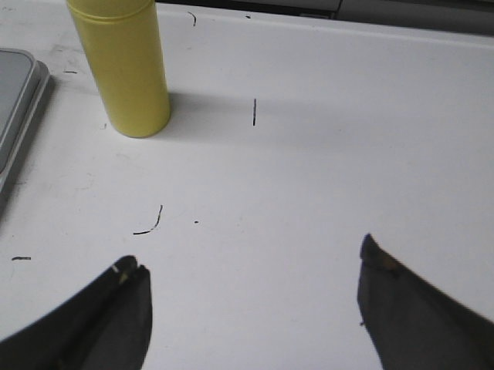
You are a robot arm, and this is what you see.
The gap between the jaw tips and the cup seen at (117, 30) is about twenty-three centimetres.
